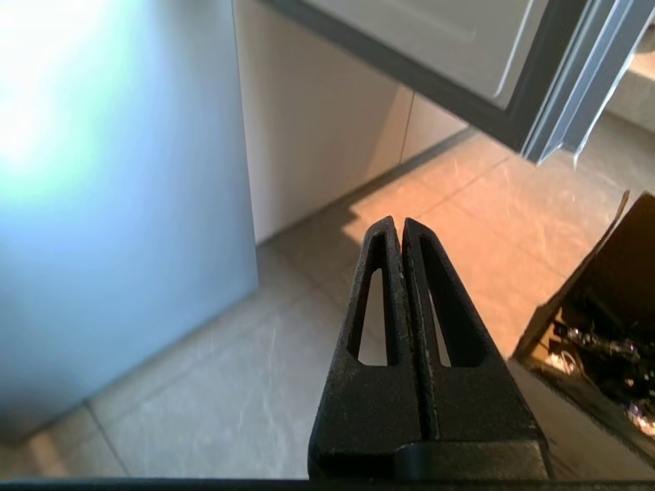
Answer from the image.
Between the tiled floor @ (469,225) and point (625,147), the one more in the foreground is the tiled floor @ (469,225).
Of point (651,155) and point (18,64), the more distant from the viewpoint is point (651,155).
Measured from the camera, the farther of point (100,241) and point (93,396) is point (93,396).
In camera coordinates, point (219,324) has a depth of 116 centimetres.
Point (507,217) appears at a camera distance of 148 centimetres.
